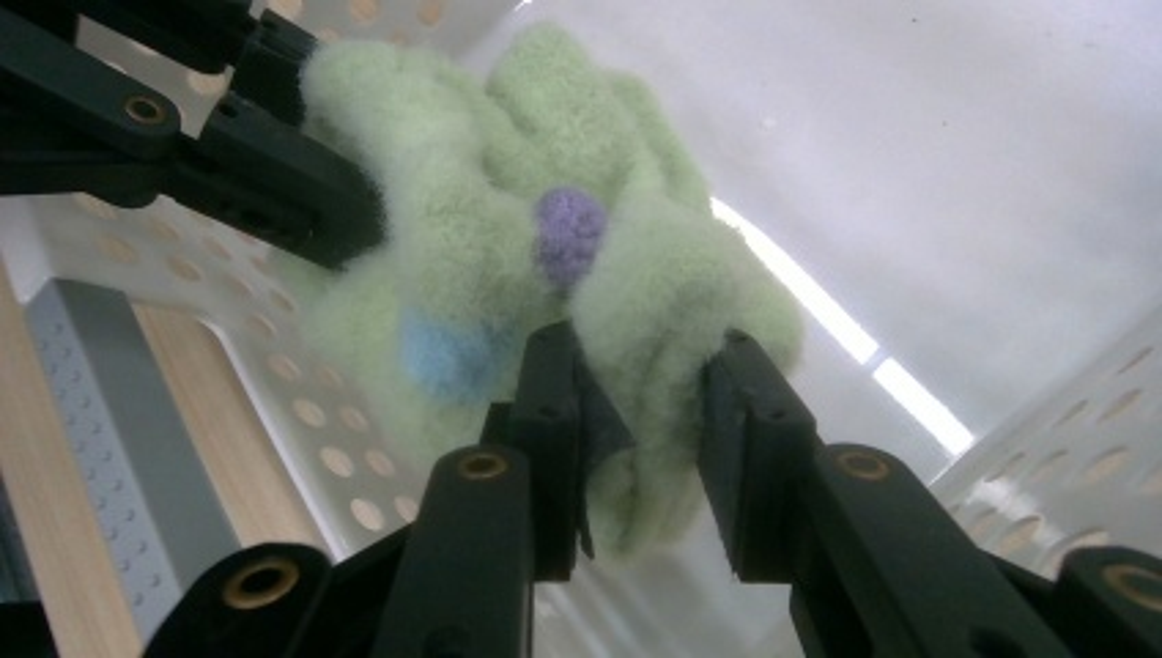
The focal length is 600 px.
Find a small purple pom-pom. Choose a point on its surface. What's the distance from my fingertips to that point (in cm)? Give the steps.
Where the fingertips would meet: at (626, 374), depth ≈ 11.2 cm
Small purple pom-pom: at (571, 212), depth ≈ 9.6 cm
Ahead = object depth - fingertip depth = 9.6 - 11.2 = -1.6 cm
Right of the fingertips ≈ -1.0 cm
Down from the fingertips ≈ -2.7 cm
Total distance = sqrt(ahead^2 + right^2 + down^2) = sqrt((-1.6)^2 + (-1.0)^2 + (-2.7)^2) = 3.3 cm
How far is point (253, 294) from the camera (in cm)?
16.7
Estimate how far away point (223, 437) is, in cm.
19.7
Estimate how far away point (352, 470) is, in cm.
18.1
